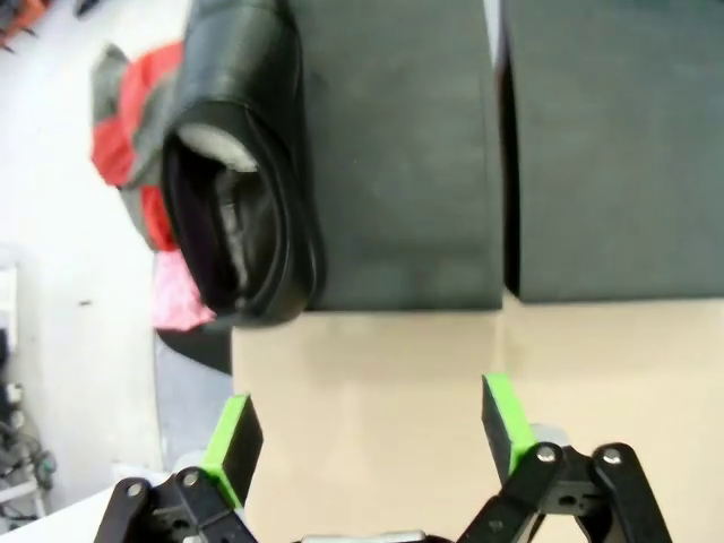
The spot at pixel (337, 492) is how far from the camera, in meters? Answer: 0.344 m
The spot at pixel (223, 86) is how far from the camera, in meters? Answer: 0.186 m
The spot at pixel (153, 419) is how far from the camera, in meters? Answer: 1.411 m
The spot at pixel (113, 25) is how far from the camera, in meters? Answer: 1.657 m
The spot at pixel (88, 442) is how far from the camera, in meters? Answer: 1.486 m
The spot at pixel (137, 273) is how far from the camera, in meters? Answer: 1.472 m
